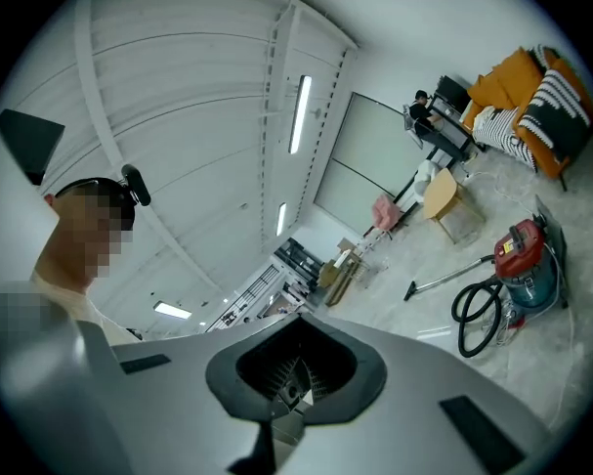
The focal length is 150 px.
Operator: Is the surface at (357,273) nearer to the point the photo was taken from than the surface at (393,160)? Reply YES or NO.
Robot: NO.
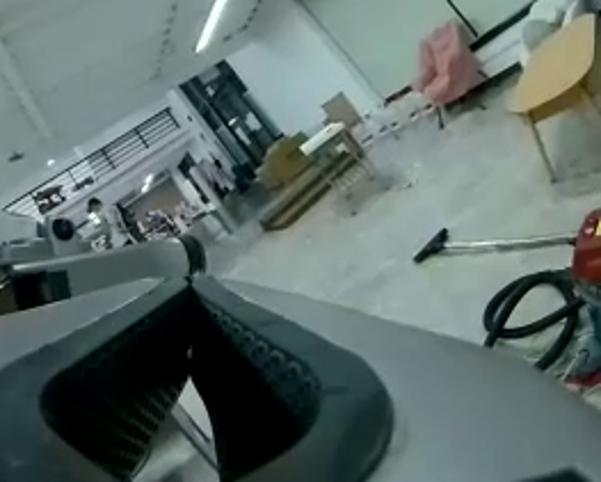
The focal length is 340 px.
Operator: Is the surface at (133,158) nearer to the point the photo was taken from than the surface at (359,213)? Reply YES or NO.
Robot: NO.
